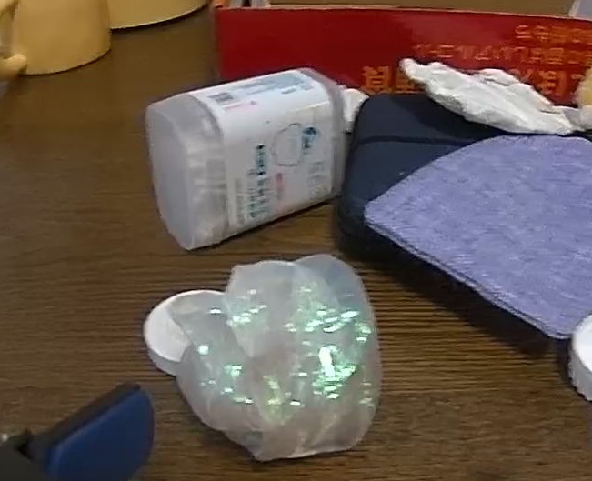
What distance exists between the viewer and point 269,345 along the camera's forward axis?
18.9 cm

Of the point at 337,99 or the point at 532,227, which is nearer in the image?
the point at 532,227

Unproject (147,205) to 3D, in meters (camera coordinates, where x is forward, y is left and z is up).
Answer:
(0.343, 0.077, 0.018)

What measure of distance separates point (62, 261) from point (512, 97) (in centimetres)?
25.5

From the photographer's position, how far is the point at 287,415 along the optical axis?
18.6cm

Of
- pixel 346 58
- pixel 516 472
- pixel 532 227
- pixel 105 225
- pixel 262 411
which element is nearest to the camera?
pixel 262 411

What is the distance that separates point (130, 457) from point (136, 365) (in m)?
0.127

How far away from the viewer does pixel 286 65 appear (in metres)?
0.398

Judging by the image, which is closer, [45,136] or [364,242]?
[364,242]

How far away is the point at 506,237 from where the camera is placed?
0.268m

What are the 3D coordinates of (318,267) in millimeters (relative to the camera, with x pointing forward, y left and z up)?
(214, -7, -9)

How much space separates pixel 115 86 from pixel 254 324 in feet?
1.106

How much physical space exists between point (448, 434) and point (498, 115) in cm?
17.2

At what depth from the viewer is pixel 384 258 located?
0.985ft

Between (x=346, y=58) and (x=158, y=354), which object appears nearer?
(x=158, y=354)

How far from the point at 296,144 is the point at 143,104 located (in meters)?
0.187

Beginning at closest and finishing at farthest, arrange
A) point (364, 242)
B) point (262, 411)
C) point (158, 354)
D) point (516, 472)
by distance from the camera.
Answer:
1. point (262, 411)
2. point (516, 472)
3. point (158, 354)
4. point (364, 242)

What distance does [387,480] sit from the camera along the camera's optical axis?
20.8 cm

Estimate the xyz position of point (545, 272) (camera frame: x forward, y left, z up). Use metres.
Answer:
(0.254, -0.098, -0.013)

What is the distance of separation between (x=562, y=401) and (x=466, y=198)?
0.315ft

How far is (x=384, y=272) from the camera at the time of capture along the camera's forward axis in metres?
0.294

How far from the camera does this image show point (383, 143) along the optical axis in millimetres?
333

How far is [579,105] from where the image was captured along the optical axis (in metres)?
0.361
